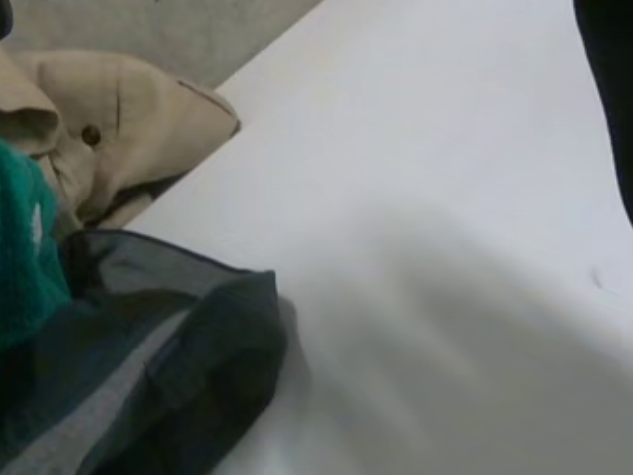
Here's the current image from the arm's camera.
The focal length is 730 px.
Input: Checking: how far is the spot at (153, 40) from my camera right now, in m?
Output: Approximately 0.667 m.
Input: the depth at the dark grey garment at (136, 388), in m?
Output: Approximately 0.206 m.
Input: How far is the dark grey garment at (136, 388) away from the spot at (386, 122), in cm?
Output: Approximately 23.4 cm.
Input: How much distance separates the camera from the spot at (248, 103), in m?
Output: Approximately 0.593 m.
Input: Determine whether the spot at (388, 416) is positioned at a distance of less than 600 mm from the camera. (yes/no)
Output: Yes.
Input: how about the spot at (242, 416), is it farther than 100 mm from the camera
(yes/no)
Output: Yes.
